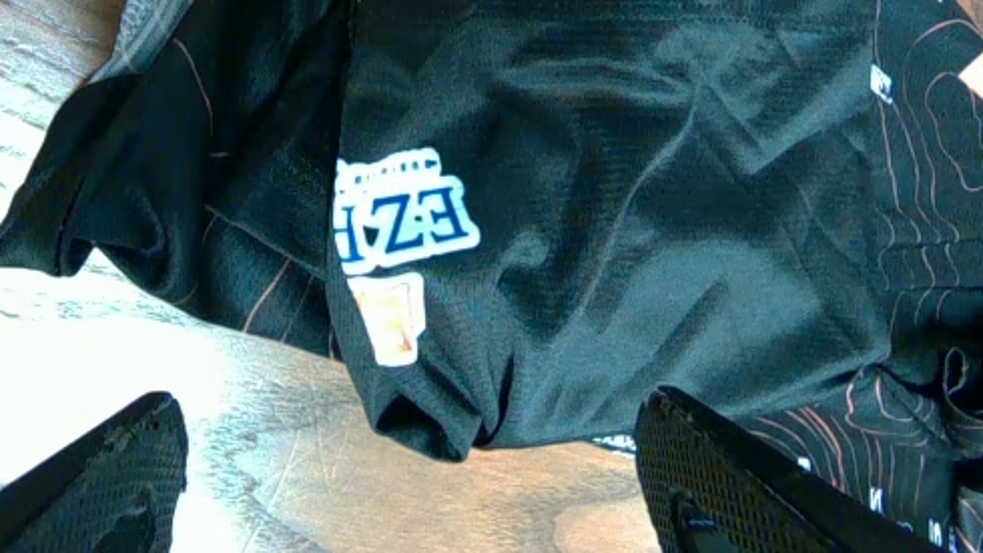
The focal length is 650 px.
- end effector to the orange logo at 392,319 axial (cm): 3.7
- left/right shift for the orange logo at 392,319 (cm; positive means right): -0.3
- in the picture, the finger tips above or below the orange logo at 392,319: below
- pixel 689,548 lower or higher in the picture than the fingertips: lower
